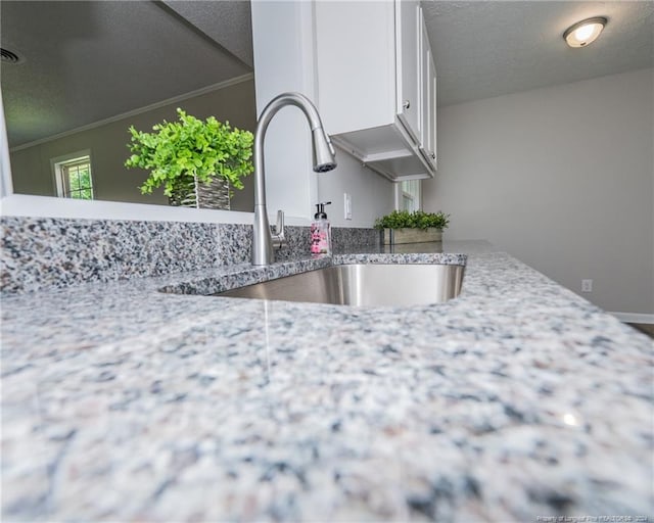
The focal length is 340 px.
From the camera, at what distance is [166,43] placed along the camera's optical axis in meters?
2.53

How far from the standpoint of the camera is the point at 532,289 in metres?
0.41

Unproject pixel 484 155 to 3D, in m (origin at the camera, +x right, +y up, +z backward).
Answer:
(1.69, 1.13, -3.63)

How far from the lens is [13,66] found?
292 cm

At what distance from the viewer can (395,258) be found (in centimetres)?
112

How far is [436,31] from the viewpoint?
228cm

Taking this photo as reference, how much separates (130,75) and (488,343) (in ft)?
12.3

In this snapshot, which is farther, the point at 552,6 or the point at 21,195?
the point at 552,6

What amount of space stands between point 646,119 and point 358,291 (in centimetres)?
362

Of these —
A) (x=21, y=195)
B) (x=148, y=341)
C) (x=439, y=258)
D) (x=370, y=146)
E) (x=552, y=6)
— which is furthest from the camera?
(x=552, y=6)

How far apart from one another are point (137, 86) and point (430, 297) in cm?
353

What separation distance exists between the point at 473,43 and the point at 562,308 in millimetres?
2814

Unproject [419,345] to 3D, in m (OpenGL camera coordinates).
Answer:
(0.06, -0.06, -0.23)

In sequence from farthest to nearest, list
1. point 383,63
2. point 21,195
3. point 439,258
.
point 383,63, point 439,258, point 21,195

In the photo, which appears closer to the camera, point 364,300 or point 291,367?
point 291,367

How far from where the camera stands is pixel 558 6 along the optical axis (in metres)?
2.11

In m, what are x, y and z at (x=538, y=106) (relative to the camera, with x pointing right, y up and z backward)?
(2.08, 1.53, -3.36)

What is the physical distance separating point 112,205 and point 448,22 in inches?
95.8

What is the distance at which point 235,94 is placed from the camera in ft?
10.0

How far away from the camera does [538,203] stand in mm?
3447

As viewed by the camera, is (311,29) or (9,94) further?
(9,94)

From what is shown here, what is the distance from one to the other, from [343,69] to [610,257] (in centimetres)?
330

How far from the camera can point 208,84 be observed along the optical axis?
10.3 ft
